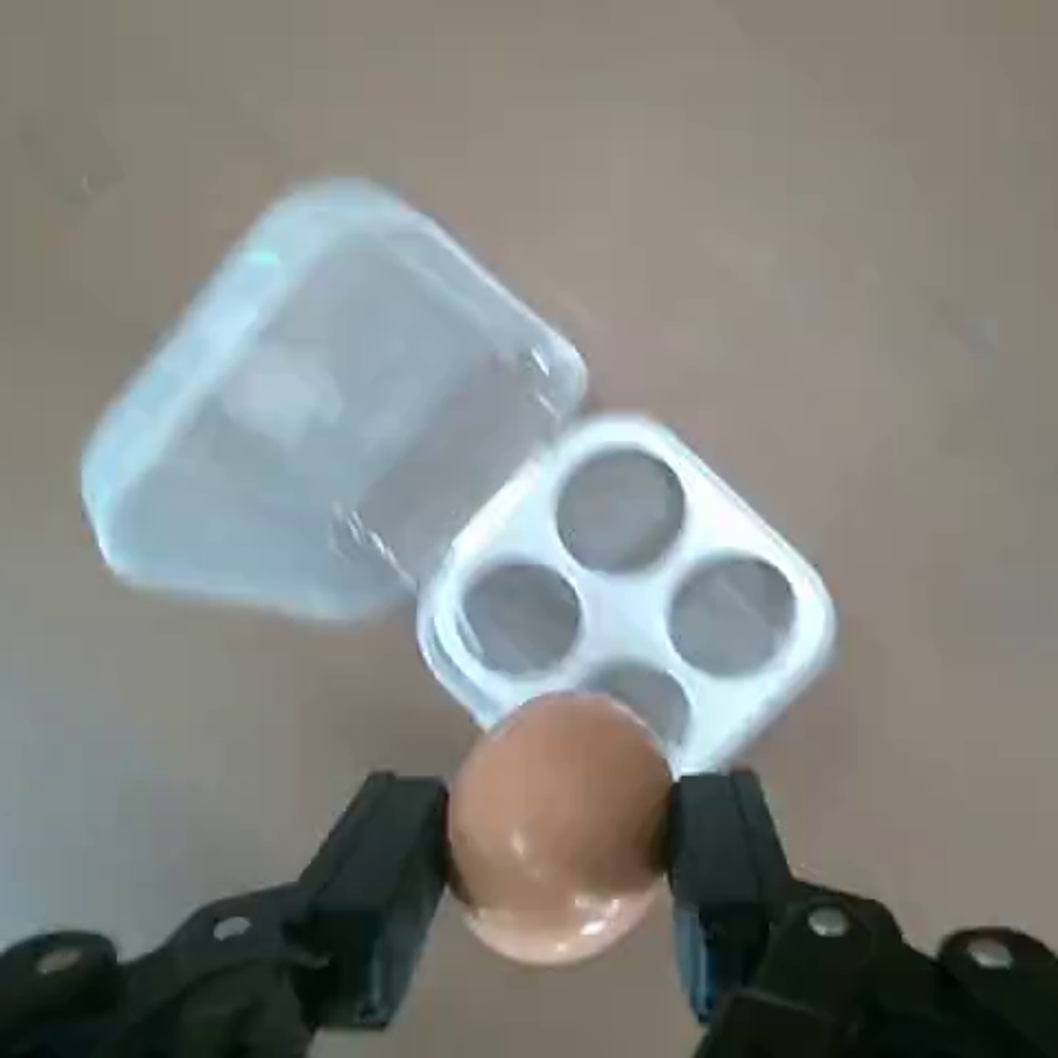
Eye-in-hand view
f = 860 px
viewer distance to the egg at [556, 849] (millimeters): 127
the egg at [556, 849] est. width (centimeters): 3.4
